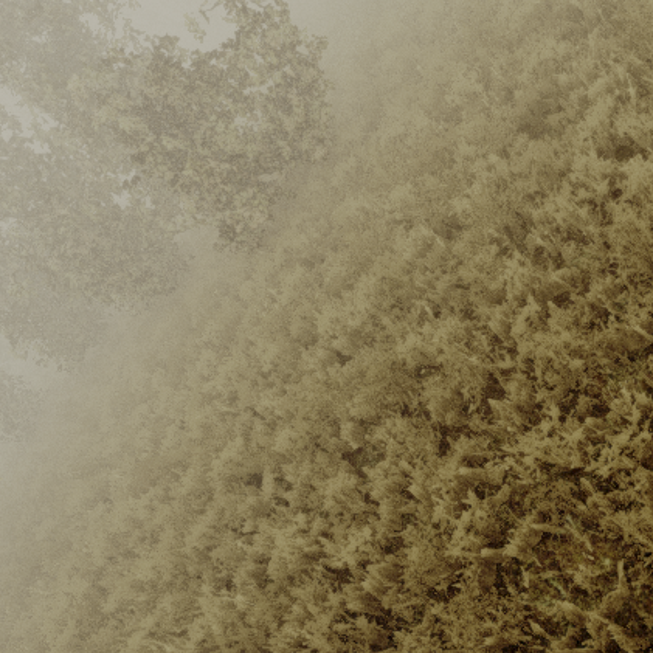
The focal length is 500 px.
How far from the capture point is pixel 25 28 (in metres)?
12.5

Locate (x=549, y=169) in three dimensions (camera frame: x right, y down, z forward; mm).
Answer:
(2262, -1557, 4982)

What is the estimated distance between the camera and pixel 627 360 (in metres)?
3.56

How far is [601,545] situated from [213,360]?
23.2 ft

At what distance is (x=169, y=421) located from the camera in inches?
377

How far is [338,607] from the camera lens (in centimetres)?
394

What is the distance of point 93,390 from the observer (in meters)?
14.4

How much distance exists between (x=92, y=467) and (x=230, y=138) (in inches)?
297

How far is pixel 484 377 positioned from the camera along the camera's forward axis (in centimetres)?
451

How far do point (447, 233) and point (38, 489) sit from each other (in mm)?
13019

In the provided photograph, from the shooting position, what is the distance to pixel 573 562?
3140 millimetres

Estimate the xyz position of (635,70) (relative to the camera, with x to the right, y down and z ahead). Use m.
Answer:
(3.17, -2.60, 5.08)

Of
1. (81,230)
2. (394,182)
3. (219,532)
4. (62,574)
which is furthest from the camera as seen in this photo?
(81,230)

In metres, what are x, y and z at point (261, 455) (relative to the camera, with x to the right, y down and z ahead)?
(-0.76, 1.55, 5.86)

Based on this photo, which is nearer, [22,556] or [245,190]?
[245,190]

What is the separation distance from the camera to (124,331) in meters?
15.9

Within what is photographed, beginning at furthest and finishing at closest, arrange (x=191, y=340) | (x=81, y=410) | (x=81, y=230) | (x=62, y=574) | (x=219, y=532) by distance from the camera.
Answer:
(x=81, y=410) → (x=81, y=230) → (x=191, y=340) → (x=62, y=574) → (x=219, y=532)

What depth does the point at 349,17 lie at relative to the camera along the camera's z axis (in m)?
15.0

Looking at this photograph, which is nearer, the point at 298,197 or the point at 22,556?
the point at 298,197

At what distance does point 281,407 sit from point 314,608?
9.33 feet

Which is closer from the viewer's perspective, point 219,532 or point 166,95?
point 219,532

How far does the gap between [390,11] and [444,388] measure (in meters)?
10.9

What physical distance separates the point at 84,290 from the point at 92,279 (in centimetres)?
41
